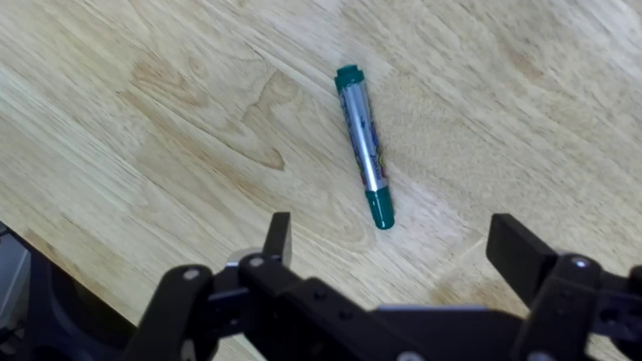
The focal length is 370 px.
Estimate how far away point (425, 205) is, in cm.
27.1
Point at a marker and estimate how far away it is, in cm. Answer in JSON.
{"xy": [348, 80], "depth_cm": 23.5}
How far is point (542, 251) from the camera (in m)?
0.13
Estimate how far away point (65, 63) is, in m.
0.31
